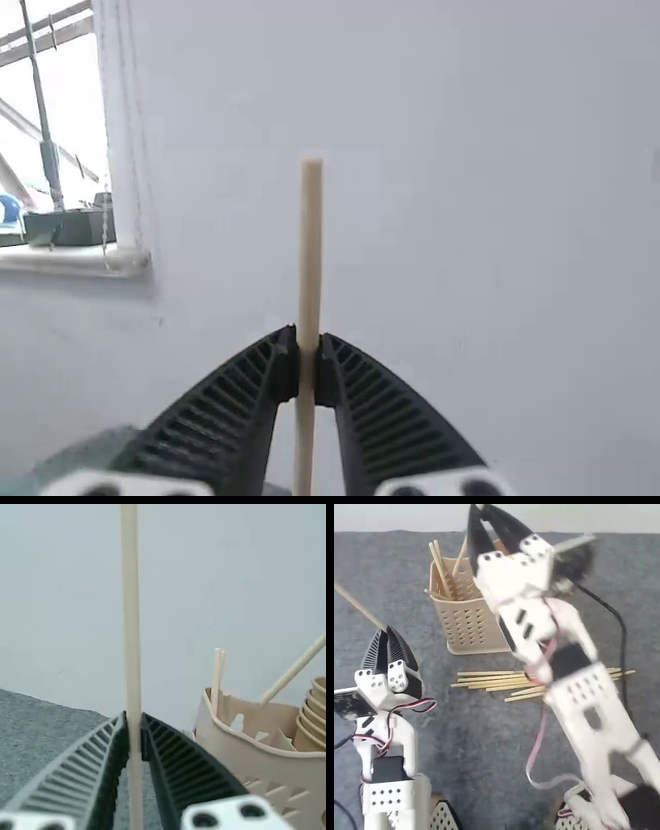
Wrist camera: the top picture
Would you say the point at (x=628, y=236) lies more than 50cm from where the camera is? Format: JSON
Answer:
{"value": false}
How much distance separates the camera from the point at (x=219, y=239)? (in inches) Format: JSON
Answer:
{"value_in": 21.6}
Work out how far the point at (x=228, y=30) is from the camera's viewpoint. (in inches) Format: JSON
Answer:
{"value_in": 18.6}
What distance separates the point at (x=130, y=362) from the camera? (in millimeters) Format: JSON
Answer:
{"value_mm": 685}
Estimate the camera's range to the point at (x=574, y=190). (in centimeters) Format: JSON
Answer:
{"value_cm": 34.7}
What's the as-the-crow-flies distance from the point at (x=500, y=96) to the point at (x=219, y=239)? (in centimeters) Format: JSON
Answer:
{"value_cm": 33.7}
